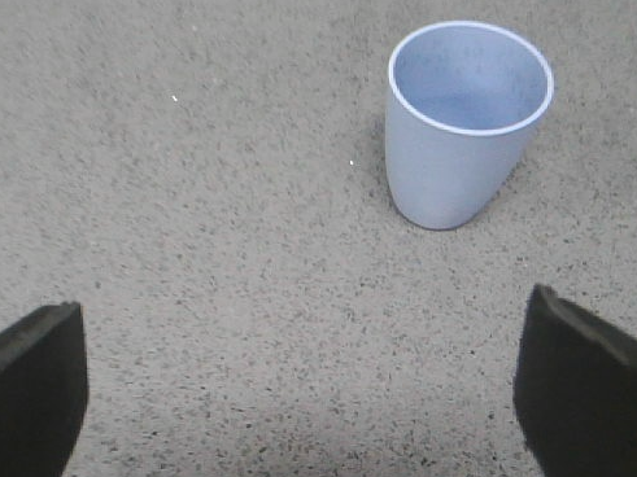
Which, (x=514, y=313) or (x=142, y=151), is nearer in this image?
(x=514, y=313)

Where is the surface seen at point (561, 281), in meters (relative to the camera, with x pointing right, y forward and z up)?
(0.136, 0.365, -0.024)

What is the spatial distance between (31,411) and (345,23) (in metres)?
0.44

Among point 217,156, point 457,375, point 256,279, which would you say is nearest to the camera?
point 457,375

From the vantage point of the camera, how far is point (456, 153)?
30.1cm

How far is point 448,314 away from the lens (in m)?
0.35

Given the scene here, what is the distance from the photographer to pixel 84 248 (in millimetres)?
374

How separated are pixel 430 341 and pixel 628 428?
27.0cm

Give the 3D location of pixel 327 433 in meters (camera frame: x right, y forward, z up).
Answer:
(0.004, 0.322, -0.095)

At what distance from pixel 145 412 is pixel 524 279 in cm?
21.7

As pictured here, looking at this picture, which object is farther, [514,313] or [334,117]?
[334,117]

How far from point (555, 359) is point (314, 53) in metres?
0.40

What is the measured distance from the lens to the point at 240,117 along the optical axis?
427 mm

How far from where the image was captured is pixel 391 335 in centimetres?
34.9

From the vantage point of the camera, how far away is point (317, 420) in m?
0.33

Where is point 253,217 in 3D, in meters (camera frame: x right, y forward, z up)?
(-0.040, 0.386, 0.013)

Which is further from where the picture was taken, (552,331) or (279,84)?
(279,84)

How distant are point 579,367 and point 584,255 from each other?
309 mm

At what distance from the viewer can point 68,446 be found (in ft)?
0.31

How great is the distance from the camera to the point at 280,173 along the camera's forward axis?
40.3 cm

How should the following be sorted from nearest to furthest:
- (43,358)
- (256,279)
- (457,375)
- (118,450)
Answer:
(43,358) → (118,450) → (457,375) → (256,279)

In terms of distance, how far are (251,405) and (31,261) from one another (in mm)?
156

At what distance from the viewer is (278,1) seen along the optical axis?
490mm
